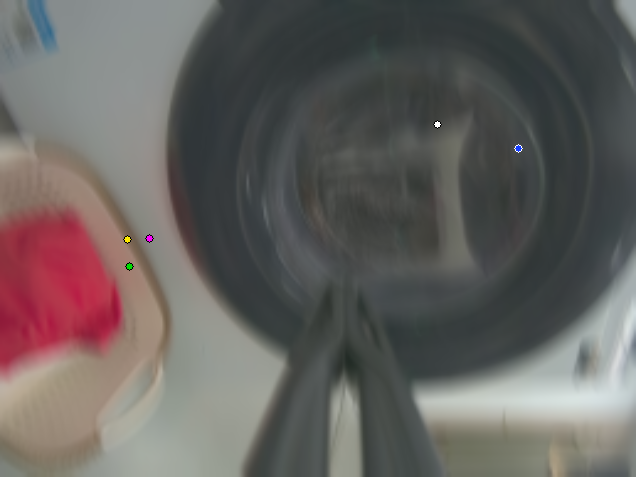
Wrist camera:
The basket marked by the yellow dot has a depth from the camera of 42.2 centimeters.
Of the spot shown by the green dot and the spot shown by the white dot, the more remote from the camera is the spot shown by the green dot.
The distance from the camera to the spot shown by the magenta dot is 44.0 centimeters.
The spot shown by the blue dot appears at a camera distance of 33.0 centimeters.
